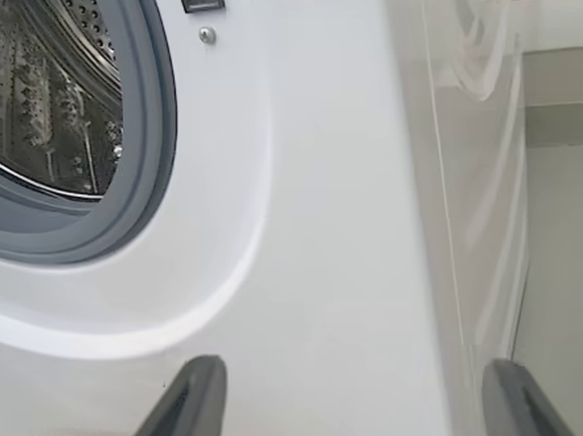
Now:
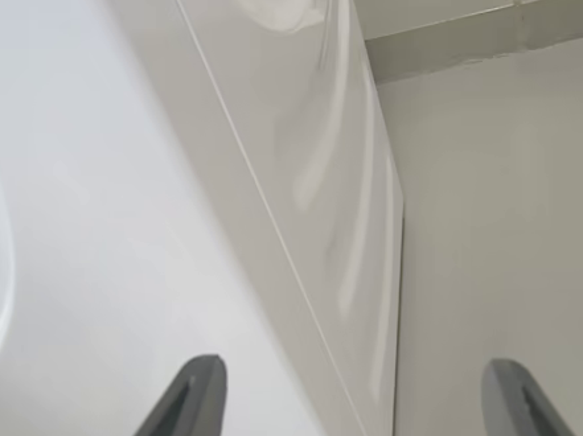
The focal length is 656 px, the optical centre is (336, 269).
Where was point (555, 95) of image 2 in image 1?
out of view
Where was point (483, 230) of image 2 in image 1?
out of view
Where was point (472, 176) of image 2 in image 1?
out of view
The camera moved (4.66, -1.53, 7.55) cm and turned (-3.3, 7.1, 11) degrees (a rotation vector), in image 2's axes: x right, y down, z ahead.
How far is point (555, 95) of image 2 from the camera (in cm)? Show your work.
In image 1: out of view, so can't triangulate
Estimated depth: about 82.6 cm
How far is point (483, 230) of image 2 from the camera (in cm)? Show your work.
In image 1: out of view, so can't triangulate
Estimated depth: about 67.4 cm
